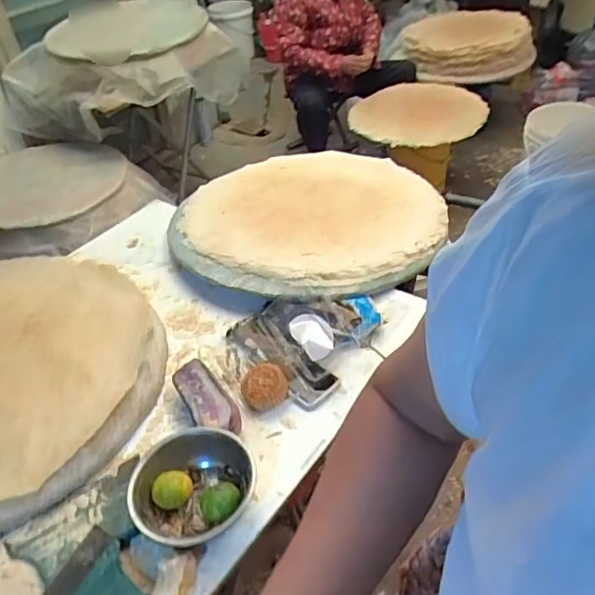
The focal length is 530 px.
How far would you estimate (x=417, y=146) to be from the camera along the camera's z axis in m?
2.156

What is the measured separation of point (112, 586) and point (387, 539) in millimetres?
436

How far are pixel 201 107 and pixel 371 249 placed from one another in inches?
75.59

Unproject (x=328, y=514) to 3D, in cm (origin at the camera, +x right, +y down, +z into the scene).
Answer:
(2.1, 15.0, 36.7)

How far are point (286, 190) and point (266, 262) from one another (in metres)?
0.361

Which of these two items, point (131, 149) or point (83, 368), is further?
point (131, 149)

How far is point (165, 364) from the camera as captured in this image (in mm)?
942

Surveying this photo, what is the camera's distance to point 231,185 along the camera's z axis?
1.357 metres

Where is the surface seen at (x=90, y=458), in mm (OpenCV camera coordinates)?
(-308, 240, 793)

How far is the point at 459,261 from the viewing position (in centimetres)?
25.6

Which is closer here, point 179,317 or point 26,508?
point 26,508

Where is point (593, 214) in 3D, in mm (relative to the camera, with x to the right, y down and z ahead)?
(106, -30, 191)

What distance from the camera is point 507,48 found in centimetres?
244.2

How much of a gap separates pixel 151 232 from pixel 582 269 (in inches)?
46.14

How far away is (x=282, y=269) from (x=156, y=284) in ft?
0.917

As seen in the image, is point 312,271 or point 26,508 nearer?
point 26,508

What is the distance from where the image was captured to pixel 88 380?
897 millimetres

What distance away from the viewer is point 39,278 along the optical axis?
1.147 meters

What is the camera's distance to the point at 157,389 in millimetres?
892

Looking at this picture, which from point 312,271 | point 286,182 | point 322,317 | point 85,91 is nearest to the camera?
point 322,317

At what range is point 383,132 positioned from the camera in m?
2.128

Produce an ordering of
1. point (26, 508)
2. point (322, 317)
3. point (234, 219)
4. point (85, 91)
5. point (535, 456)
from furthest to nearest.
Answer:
point (85, 91)
point (234, 219)
point (322, 317)
point (26, 508)
point (535, 456)

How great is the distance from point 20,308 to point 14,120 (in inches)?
55.18
